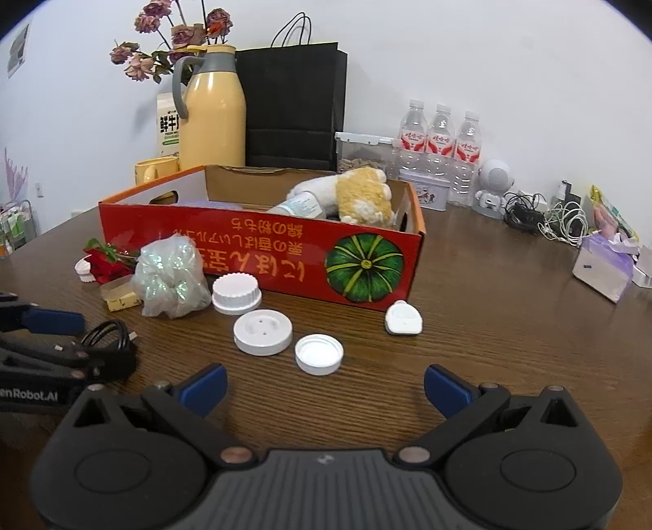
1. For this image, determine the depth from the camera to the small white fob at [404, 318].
21.7 centimetres
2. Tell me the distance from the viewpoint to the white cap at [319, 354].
18.4 centimetres
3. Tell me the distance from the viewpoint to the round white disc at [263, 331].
19.7 centimetres
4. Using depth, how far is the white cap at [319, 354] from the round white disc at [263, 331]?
4.2 centimetres
